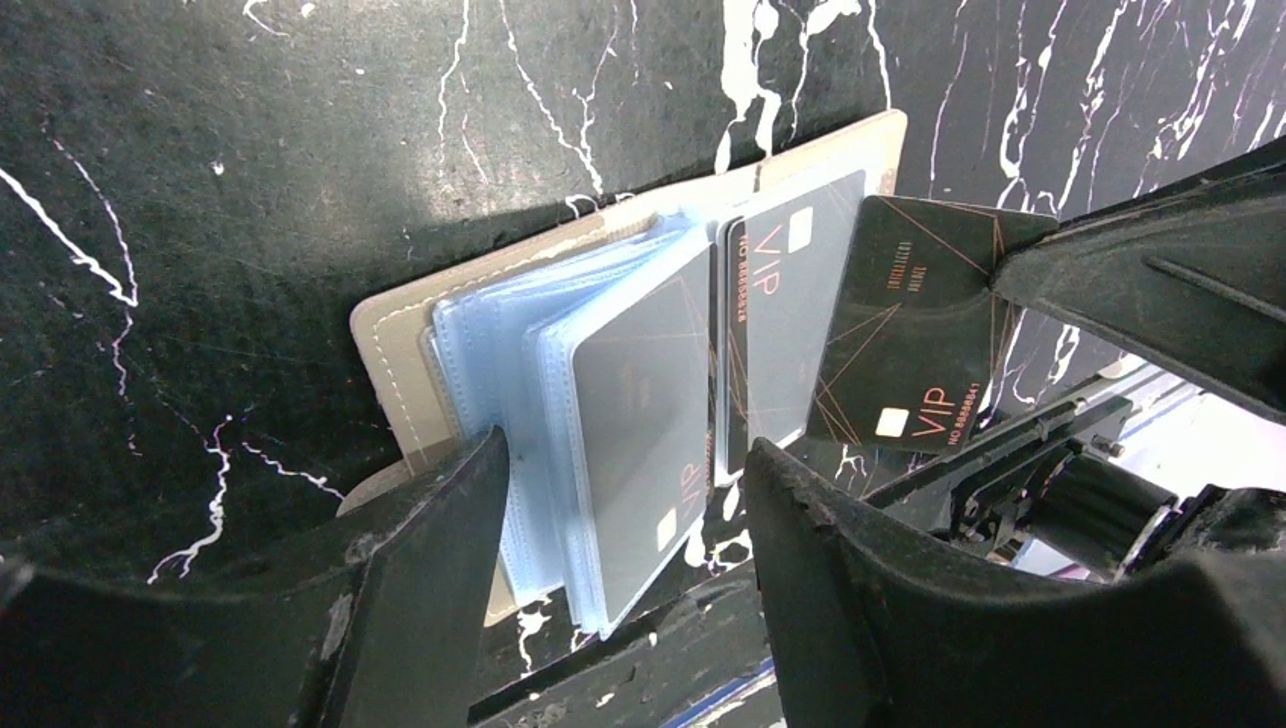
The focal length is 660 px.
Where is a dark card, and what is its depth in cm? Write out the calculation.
Location: (922, 326)
Opposite edges: (837, 302), (1004, 344)
Size in the image = √((1004 − 837)² + (344 − 302)²) = 172 px
Actual size ≈ 5.3 cm
Depth = focal length × actual size ÷ size in the image = 660 × 5.3 ÷ 172 = 20.3 cm
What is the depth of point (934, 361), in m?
0.209
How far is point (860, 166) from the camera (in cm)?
18.6
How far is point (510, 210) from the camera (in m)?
0.138
